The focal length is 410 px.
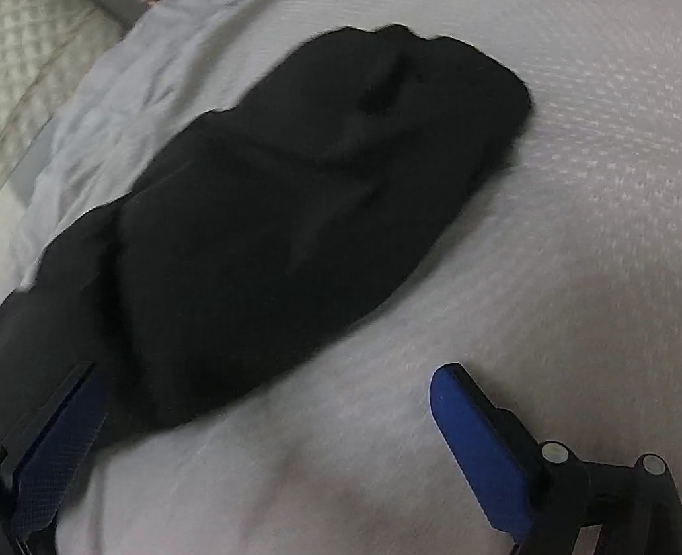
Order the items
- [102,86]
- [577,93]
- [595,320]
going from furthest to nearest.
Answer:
[102,86] > [577,93] > [595,320]

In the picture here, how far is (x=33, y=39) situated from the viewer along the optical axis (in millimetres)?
631

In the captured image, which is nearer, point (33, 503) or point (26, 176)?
point (33, 503)

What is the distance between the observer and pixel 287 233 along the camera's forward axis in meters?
0.14

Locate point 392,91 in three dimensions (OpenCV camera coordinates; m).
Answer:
(0.022, -0.069, 0.140)

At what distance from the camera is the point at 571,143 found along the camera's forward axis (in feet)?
0.36

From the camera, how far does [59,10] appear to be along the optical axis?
64.4cm

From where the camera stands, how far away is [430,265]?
12.3 cm

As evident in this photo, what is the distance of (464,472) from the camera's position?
0.281 ft

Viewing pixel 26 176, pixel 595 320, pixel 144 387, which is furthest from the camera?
pixel 26 176

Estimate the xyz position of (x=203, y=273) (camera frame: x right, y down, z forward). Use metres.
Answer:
(-0.052, -0.001, 0.146)

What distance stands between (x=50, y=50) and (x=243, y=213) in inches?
38.76

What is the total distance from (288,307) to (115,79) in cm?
52.7

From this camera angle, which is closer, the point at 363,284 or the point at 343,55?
the point at 363,284

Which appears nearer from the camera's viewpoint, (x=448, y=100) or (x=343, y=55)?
(x=448, y=100)

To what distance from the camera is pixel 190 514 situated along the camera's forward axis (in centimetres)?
13.0

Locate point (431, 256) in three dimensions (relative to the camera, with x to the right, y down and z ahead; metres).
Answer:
(0.028, -0.006, 0.125)

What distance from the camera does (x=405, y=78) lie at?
0.459 ft

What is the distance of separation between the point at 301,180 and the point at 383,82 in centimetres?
4.9

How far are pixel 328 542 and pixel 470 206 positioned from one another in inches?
4.34

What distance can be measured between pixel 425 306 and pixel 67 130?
0.59 meters

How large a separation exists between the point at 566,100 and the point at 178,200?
158 mm

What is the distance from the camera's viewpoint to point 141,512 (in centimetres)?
14.3
